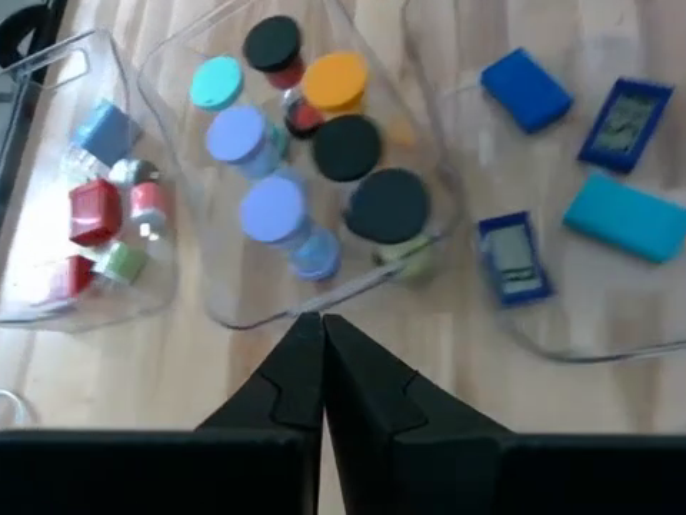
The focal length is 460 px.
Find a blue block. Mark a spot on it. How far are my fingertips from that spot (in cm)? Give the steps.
Where the fingertips would meet: pixel (319, 342), depth: about 11.0 cm
Blue block: pixel (522, 86), depth: about 34.9 cm
Ahead = object depth - fingertip depth = 34.9 - 11.0 = 23.9 cm
Right of the fingertips: about 17.7 cm
Down from the fingertips: about -15.2 cm
Straight-line distance = sqrt(ahead^2 + right^2 + down^2) = sqrt(23.9^2 + 17.7^2 + (-15.2)^2) = 33.4 cm
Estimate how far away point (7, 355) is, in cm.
47.9
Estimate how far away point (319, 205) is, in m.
0.404
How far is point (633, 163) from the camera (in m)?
0.309
